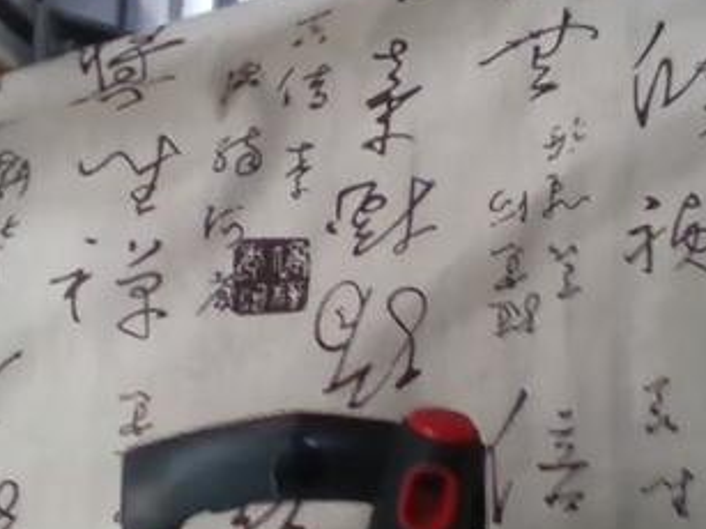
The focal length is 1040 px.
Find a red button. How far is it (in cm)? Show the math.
Pixel: (428, 488)
Edges: (398, 504), (456, 504)
Span in the image = 456 - 398 = 58 px
Actual span ≈ 1.4 cm
Distance from the camera = focal length * actual span / span in the image = 1040 * 1.4 / 58 = 25.1 cm
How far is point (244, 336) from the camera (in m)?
0.40
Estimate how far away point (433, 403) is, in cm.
39.6
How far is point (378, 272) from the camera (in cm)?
40.1
